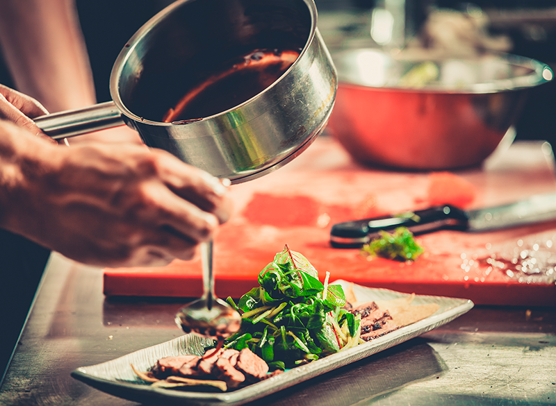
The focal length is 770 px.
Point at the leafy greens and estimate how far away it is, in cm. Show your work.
Location: (294, 314)
Edge pixels: (227, 300), (359, 321)
Span in the image = sqrt((359 - 227)**2 + (321 - 300)**2) = 134 px
Real span ~ 10.1 cm
Distance from the camera = focal length * real span / span in the image = 770 * 10.1 / 134 = 58.0 cm
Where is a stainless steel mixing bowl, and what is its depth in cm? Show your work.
Location: (429, 107)
Edge pixels: (331, 117), (550, 80)
Span in the image = sqrt((550 - 331)**2 + (117 - 80)**2) = 222 px
Real span ~ 28.3 cm
Distance from the camera = focal length * real span / span in the image = 770 * 28.3 / 222 = 98.2 cm
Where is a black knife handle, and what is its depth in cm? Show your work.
Location: (394, 221)
Edge pixels: (330, 235), (466, 214)
Span in the image = sqrt((466 - 330)**2 + (235 - 214)**2) = 138 px
Real span ~ 14.1 cm
Distance from the camera = focal length * real span / span in the image = 770 * 14.1 / 138 = 78.7 cm
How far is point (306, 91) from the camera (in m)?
0.585
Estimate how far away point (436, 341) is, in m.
0.628
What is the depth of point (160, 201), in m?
0.451
